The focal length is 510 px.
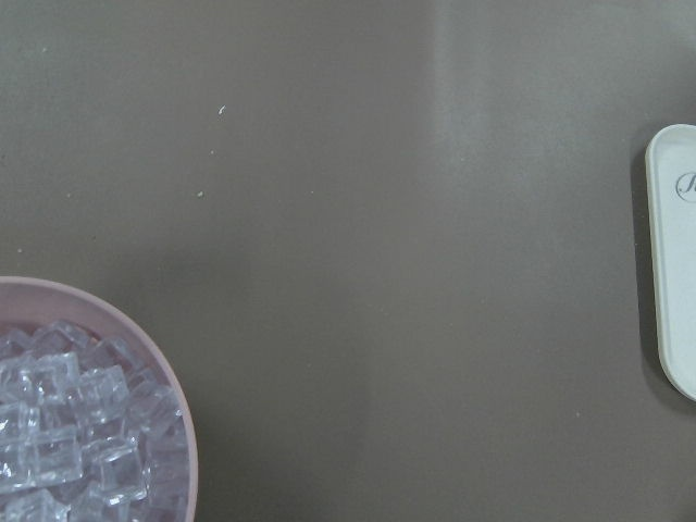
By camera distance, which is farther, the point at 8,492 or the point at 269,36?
the point at 269,36

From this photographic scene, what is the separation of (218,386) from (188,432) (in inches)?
3.83

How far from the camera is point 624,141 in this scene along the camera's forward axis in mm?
413

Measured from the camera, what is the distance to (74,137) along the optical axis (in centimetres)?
37.4

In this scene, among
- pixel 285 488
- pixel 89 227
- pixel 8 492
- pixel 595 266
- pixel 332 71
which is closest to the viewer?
pixel 8 492

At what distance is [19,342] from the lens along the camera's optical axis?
0.283 meters

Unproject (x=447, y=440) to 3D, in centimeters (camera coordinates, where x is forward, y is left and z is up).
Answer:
(33.8, -6.6, -11.8)

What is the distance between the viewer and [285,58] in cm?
40.8

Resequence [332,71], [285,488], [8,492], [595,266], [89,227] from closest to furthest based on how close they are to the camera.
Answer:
[8,492] → [285,488] → [89,227] → [595,266] → [332,71]

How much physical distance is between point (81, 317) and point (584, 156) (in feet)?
1.239

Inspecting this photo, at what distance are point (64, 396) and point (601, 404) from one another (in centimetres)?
34.0

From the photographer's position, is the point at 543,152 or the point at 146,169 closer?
the point at 146,169

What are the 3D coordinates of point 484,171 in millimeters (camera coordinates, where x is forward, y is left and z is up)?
(395, -106, 72)

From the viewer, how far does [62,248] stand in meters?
0.352

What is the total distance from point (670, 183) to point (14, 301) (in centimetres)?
46.3

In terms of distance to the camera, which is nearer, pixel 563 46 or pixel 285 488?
pixel 285 488

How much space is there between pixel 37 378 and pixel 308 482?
0.170m

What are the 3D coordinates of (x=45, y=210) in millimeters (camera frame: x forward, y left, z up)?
(358, 215, 38)

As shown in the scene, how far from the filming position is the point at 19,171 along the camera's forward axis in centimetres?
36.4

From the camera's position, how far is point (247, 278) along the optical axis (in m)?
0.357

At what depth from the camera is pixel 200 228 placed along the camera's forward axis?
364mm

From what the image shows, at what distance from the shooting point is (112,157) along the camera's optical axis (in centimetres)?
37.3

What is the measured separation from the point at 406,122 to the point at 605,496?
0.303 metres
